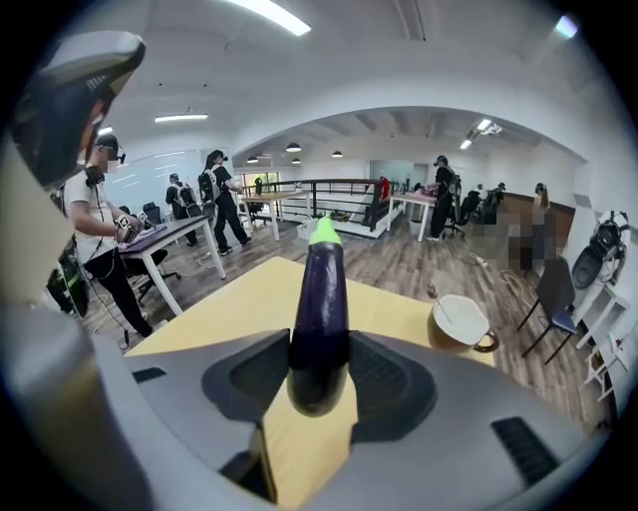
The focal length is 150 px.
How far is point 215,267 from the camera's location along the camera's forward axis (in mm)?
1994

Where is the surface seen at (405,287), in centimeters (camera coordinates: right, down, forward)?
(93.6, 34.8, 153.4)

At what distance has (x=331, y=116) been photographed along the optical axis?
85.99 inches

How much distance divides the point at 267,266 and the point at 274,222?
92.13 inches

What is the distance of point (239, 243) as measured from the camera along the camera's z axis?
2.793 m

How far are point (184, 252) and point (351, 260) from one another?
330.7cm

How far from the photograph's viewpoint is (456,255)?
2118 mm

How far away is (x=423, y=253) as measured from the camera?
2.229 metres

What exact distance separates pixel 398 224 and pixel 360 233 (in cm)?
149.7

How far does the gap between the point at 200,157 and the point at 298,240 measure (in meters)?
4.489

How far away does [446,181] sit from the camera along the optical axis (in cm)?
209.0

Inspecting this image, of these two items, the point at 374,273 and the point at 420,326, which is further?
the point at 374,273

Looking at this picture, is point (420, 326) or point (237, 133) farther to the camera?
point (237, 133)

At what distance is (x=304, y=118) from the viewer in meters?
2.442

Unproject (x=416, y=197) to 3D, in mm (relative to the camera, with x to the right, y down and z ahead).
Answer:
(1895, -1187, 2602)

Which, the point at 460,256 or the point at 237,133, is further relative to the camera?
the point at 237,133

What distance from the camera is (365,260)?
2.073m
